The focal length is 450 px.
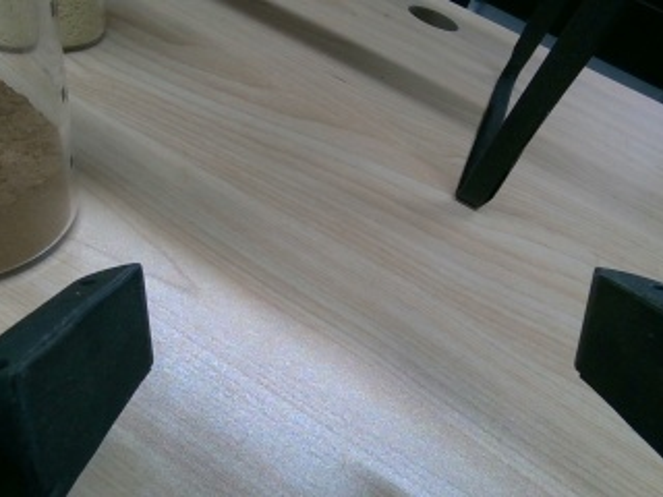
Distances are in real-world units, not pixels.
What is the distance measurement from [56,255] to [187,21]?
18.2 centimetres

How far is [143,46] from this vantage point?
0.222m

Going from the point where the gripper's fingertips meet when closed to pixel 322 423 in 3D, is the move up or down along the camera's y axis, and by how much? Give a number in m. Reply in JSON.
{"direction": "down", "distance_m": 0.039}

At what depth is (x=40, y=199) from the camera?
0.383 feet

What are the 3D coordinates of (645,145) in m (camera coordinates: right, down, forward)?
(0.238, -0.078, 0.344)

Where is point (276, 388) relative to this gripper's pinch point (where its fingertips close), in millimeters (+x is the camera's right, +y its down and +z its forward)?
(-22, 30, 12)

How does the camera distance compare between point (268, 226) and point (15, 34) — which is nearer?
point (15, 34)

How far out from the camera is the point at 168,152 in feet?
0.575

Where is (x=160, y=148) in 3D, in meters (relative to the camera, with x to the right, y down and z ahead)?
(-0.067, -0.040, 0.175)

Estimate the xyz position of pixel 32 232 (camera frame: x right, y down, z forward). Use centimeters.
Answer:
(-8.1, -0.4, 12.0)

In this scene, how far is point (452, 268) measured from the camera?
0.591 ft

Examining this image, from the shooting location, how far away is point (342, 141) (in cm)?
21.7

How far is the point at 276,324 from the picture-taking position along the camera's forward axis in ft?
0.453

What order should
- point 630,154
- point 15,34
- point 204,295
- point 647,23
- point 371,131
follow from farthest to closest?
point 647,23, point 630,154, point 371,131, point 204,295, point 15,34

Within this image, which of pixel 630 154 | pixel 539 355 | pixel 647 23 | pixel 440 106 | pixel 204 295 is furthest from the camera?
pixel 647 23

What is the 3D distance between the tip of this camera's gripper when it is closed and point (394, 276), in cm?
5.7

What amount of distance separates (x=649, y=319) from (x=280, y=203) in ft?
0.416

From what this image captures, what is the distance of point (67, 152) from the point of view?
12.5 centimetres

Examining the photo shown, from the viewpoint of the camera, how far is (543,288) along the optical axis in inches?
7.44

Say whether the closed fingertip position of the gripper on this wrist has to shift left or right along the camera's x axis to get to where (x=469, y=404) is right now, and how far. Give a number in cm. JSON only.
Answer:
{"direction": "right", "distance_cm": 3.6}

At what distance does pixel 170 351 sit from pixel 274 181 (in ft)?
0.278

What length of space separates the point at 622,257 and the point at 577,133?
0.130 metres

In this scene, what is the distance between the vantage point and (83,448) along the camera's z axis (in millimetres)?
67

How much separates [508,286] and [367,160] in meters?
0.084

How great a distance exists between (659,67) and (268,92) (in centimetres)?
181.3

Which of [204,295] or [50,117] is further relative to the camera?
[204,295]
